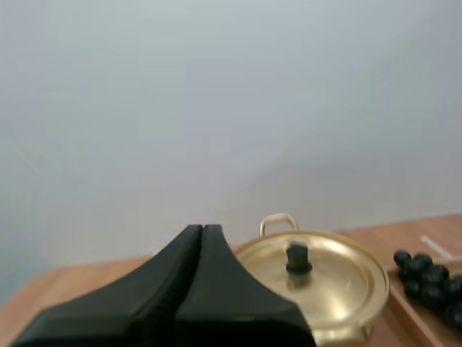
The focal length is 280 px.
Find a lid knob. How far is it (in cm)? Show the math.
Location: (297, 258)
Opposite edges: (298, 242), (298, 273)
Size in the image = 273 - 242 = 31 px
Physical size: about 3.1 cm
Depth = focal length * physical size / size in the image = 280 * 3.1 / 31 = 28.0 cm
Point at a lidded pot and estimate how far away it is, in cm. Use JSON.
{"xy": [340, 289], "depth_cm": 26.5}
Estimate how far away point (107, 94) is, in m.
0.427
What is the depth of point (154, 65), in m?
0.419
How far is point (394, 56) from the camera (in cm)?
43.2
